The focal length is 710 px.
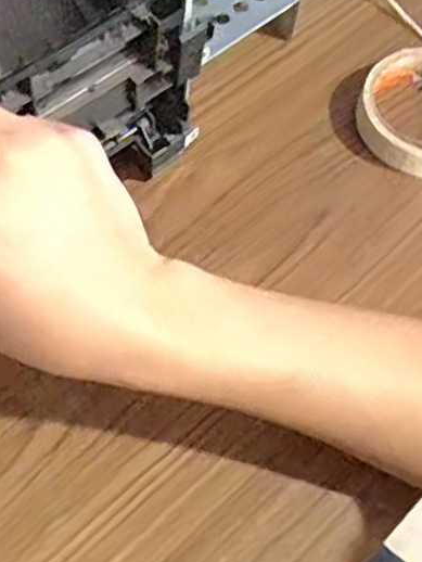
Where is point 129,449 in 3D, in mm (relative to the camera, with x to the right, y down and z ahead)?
(-38, 77, 340)

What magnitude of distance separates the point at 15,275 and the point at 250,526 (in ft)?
0.593

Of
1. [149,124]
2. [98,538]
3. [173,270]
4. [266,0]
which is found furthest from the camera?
[266,0]

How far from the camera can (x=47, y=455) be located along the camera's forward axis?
34.3 centimetres

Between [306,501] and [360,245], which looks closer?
[306,501]

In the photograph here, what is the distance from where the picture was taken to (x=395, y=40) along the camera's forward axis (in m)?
0.470

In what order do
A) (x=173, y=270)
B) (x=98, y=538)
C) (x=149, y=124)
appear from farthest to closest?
(x=149, y=124), (x=98, y=538), (x=173, y=270)

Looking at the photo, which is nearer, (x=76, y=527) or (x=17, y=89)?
(x=17, y=89)

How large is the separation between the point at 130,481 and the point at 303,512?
0.081m

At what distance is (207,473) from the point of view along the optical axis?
341 mm

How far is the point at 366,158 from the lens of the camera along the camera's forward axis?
43.7 centimetres

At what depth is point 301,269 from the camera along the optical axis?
408 millimetres

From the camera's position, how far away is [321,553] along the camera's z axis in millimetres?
338

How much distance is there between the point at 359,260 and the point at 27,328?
0.232m

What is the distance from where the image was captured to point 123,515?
1.092 ft

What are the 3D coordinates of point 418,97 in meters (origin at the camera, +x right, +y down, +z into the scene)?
(0.135, -0.120, 0.461)

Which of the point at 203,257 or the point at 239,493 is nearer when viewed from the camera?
the point at 239,493

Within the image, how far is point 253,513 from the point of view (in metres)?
0.338

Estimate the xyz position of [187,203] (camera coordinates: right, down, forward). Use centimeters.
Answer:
(-1.4, -4.6, 41.9)

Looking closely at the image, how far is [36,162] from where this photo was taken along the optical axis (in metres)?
0.221

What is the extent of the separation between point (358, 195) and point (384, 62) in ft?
0.289

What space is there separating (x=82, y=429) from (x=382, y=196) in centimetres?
22.1

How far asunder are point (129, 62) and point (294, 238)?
0.494 feet
